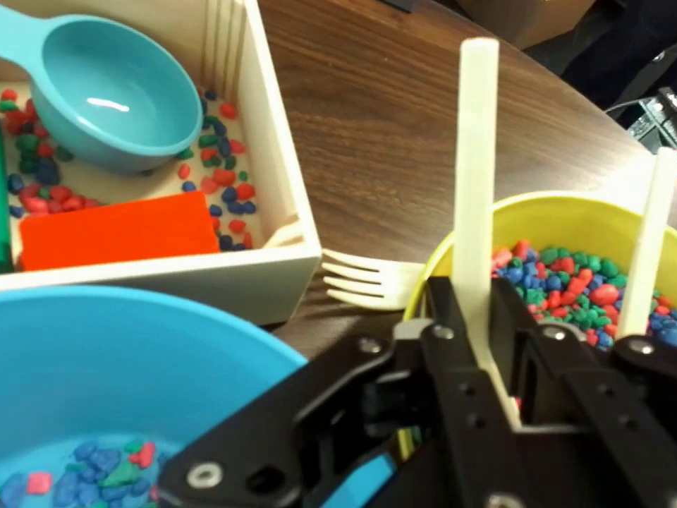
farther from camera (the white spoon at column 474, row 161 vs pixel column 572, row 334): The white spoon at column 474, row 161
more remote of pixel column 537, row 46 and pixel column 343, row 359: Pixel column 537, row 46
proximity winner pixel column 16, row 140 vs pixel column 132, row 466: Pixel column 132, row 466
depth reading for pixel column 28, row 214: 209 mm
pixel column 105, row 150 distance from viewpoint: 193 mm
